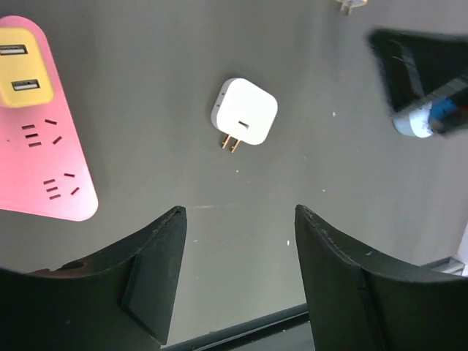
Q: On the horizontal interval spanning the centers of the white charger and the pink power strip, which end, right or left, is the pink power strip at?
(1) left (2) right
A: (1) left
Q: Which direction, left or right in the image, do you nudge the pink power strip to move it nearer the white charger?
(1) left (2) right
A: (2) right
